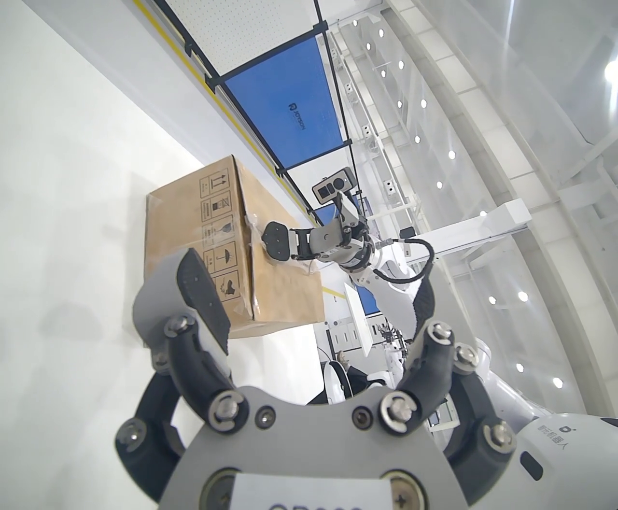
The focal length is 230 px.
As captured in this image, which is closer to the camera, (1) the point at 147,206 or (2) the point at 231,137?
(1) the point at 147,206

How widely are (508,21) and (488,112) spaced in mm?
1733

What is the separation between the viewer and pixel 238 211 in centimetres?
31.5

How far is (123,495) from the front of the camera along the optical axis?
0.693 feet

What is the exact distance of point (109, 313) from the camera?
267 mm

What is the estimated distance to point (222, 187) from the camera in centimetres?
33.5

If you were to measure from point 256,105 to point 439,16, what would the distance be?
20.146 feet

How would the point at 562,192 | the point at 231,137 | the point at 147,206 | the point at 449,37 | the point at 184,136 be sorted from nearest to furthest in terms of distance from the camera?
the point at 147,206 < the point at 184,136 < the point at 231,137 < the point at 562,192 < the point at 449,37

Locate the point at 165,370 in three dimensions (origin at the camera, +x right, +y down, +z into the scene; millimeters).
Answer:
(-49, 39, 75)

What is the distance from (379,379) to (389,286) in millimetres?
1993

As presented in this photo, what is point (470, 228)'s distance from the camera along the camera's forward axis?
514.5 centimetres

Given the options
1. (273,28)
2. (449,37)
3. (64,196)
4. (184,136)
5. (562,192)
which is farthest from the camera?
(449,37)

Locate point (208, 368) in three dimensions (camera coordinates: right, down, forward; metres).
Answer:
(-0.031, 0.034, 0.067)

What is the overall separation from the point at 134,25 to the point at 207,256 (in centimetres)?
193.3

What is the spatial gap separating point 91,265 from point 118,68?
1460 mm

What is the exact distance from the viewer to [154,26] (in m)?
1.428

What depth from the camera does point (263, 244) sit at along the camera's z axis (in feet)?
1.081

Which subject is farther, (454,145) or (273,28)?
(454,145)

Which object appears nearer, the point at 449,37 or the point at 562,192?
the point at 562,192

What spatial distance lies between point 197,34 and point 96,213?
7.392 feet

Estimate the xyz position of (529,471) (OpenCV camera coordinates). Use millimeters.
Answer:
(357, 357, 325)

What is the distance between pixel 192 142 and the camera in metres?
1.543

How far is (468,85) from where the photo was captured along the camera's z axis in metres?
5.005
